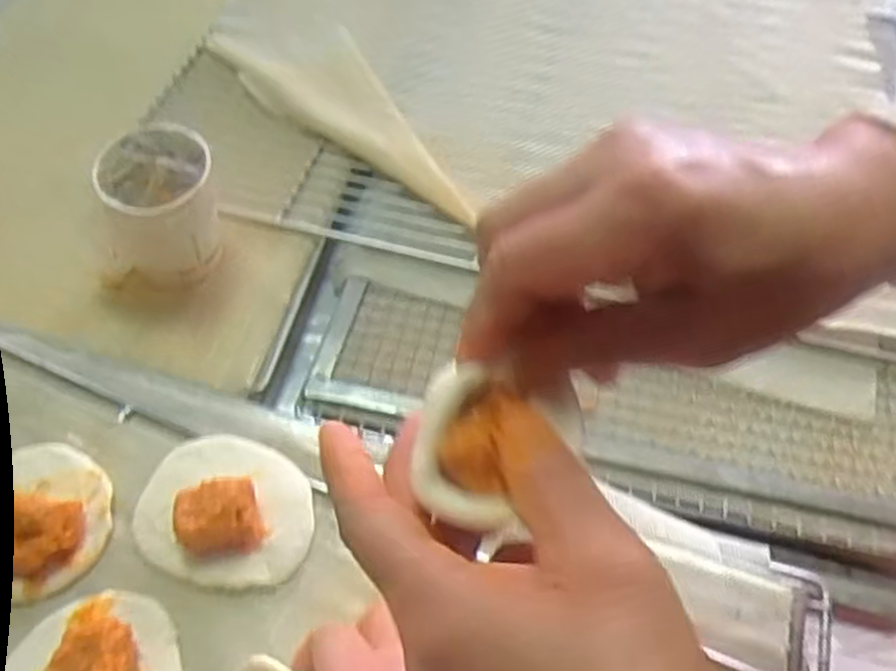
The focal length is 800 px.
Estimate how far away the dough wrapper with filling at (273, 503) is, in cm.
42.2
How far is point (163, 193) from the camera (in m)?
0.490
